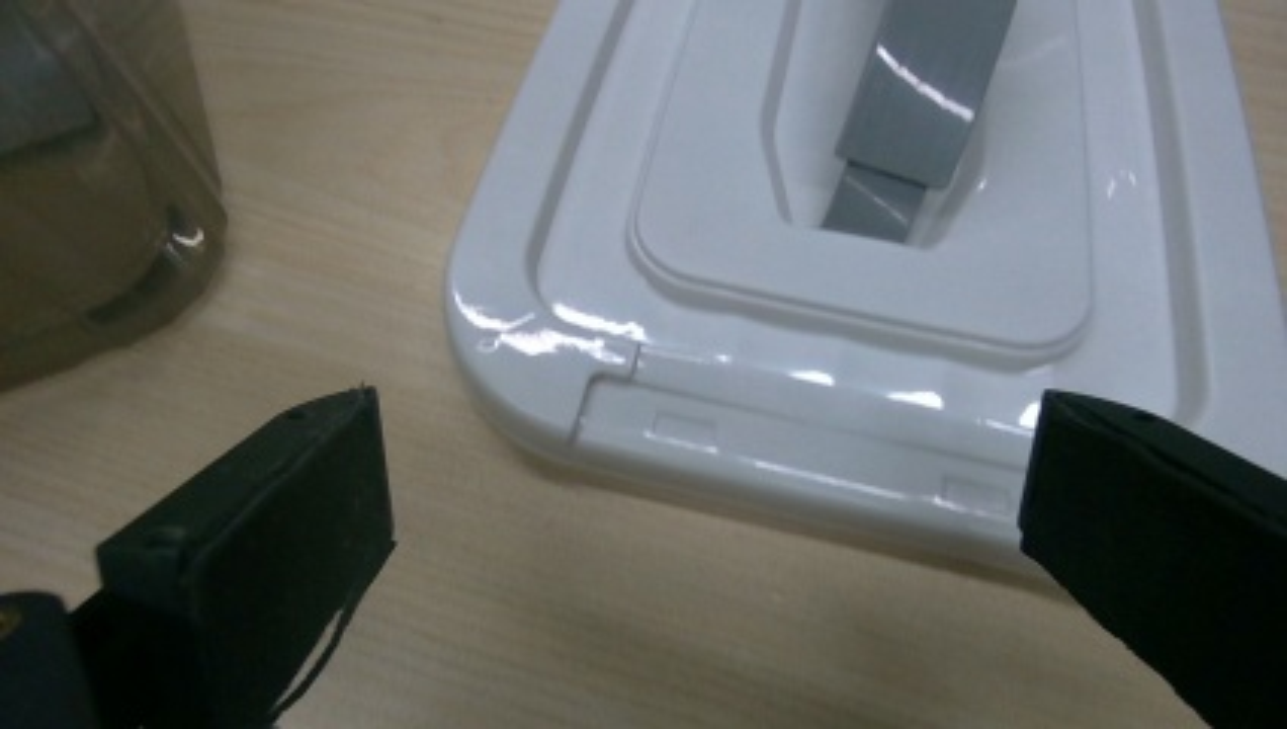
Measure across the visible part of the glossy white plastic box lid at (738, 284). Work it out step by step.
Actual size ≈ 16.7 cm
Edges: (447, 284), (1273, 284)
Apparent size = 1273 − 447 = 826 px
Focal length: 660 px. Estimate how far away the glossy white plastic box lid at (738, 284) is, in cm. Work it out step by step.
Distance from the camera = focal length × actual size / apparent size = 660 × 16.7 / 826 = 13.3 cm
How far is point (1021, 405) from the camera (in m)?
0.13
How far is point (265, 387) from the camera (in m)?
0.14
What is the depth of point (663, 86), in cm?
16.9
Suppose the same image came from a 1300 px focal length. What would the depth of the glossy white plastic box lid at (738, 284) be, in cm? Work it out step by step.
Distance from the camera = focal length × actual size / apparent size = 1300 × 16.7 / 826 = 26.3 cm
